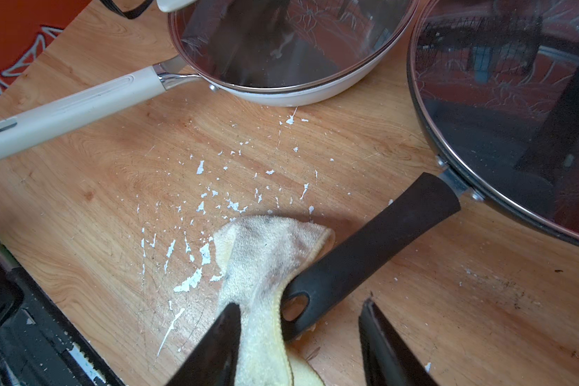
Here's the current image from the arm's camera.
TCP lateral offset to the black pan handle at <428, 202> - Right: 9.3 centimetres
the cloth at <265, 248> left/right of gripper - Left
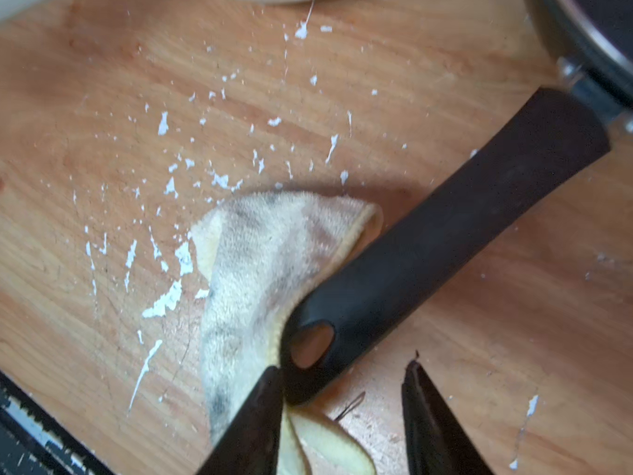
TCP lateral offset to the black handle at <551, 141> - Right: 8.0 centimetres
the cloth at <271, 242> left/right of gripper - Left
